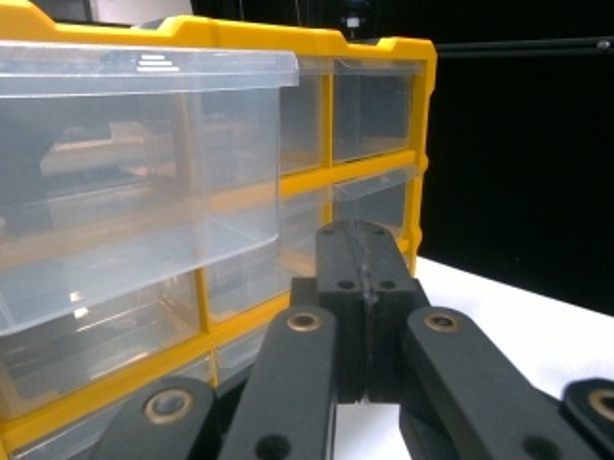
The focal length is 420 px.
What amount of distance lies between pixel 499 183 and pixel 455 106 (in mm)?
260

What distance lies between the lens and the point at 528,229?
116.3cm

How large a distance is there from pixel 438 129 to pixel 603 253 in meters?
0.560

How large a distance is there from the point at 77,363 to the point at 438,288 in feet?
1.556

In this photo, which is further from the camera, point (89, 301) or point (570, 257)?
point (570, 257)

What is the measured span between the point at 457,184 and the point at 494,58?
0.366m

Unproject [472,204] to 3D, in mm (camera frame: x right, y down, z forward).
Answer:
(504, -79, 1259)

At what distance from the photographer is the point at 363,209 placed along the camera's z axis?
1.259ft

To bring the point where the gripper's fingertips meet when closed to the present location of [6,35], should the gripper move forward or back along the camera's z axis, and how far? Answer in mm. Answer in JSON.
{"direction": "forward", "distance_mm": 52}

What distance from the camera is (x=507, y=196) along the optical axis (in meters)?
1.179

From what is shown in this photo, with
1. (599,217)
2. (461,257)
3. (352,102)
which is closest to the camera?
(352,102)

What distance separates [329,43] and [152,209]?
0.200 meters

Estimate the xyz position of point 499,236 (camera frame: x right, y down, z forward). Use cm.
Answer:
(57.2, 2.0, 122.8)

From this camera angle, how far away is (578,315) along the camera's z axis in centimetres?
51.4

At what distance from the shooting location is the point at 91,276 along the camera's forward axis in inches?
5.41

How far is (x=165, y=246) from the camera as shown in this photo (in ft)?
0.504

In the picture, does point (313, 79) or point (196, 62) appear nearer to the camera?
point (196, 62)

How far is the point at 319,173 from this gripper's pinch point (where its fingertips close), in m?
0.215

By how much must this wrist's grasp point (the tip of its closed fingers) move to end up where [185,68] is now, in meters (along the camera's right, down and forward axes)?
(-0.049, -0.059, 0.017)

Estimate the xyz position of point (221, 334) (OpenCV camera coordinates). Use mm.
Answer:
(-59, 73, 290)

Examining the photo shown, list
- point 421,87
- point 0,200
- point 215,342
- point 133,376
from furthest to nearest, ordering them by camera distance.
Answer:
point 421,87
point 215,342
point 133,376
point 0,200

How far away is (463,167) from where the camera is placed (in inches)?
49.30

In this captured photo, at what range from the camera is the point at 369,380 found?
8.7cm

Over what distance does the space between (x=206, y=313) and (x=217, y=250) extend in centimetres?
12.3

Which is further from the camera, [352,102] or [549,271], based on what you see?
[549,271]

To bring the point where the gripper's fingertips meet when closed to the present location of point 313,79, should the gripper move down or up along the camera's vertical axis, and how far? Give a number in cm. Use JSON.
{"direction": "up", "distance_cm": 11.6}

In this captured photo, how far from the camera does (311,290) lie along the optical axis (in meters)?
0.095
